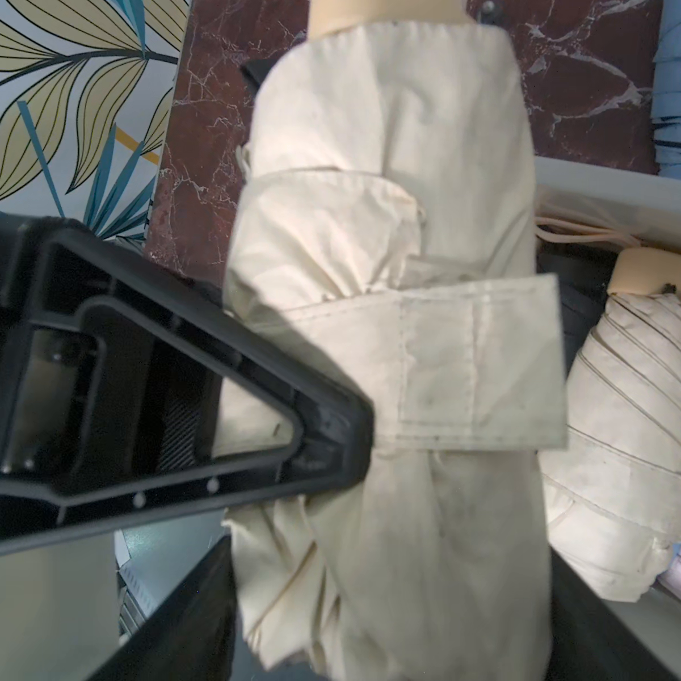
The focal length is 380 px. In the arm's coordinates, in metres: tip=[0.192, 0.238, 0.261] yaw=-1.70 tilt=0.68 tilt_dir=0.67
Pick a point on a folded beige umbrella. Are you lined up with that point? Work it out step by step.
Folded beige umbrella: pixel (402, 236)
Spot straight below the gripper: (379, 553)
Offset right in the picture ~ 0.014 m
Offset up in the picture ~ 0.068 m
Picture right, in the arm's axes = (cos(yaw), sin(yaw)) = (cos(-1.70), sin(-1.70)) = (-0.129, -0.992)
Picture up, in the arm's axes = (-sin(yaw), cos(yaw)) = (0.992, -0.129)
Move = offset right * picture right + offset up * picture up = 0.014 * (-0.129, -0.992) + 0.068 * (0.992, -0.129) = (0.066, -0.023) m
Goal = tip + move = (0.192, 0.238) + (0.066, -0.023) = (0.258, 0.215) m
Distance to move = sqrt(0.066**2 + (-0.023)**2) = 0.070 m
Lined up (within 0.02 m)? 0.070 >= 0.02, so no
